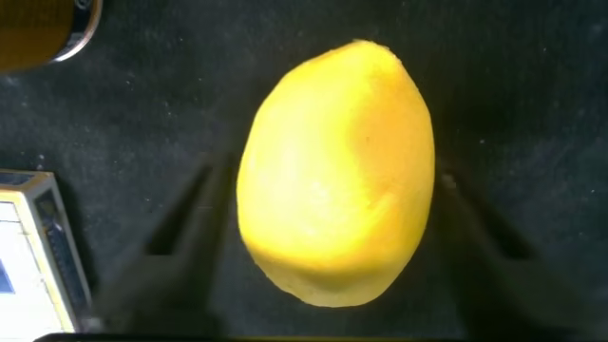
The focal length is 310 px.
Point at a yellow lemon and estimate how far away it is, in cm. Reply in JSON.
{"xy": [334, 183], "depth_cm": 7.7}
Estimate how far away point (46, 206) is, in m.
0.13
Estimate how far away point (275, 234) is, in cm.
8.5
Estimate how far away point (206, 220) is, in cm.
9.2
